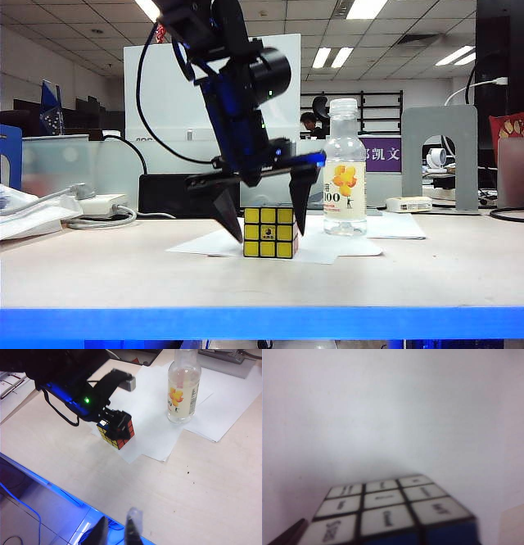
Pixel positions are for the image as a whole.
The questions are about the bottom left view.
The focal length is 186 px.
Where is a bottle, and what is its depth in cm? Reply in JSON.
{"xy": [183, 386], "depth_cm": 36.6}
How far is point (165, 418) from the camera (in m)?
0.47
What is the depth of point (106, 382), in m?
0.35
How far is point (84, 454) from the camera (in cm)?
44.6
